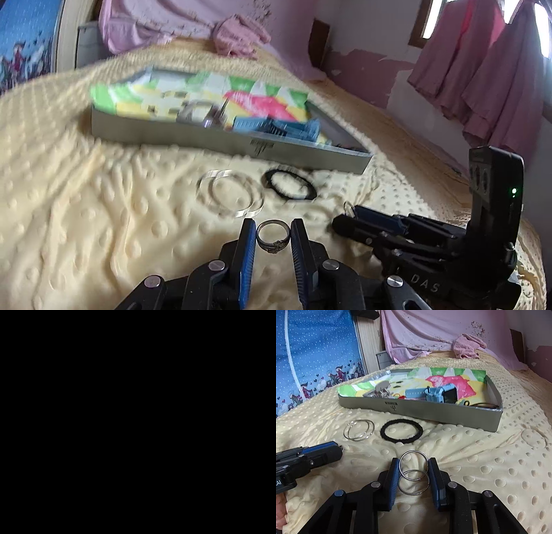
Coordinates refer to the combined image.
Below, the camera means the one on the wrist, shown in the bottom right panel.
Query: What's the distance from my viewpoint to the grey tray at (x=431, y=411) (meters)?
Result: 0.168 m
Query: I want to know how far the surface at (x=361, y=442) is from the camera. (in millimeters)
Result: 152 mm
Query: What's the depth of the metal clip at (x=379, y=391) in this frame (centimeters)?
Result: 22.7 cm
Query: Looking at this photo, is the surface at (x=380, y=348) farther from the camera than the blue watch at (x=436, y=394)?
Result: yes
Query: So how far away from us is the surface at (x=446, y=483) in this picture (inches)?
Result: 3.0 in
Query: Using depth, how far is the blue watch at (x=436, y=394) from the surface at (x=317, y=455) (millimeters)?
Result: 169 mm
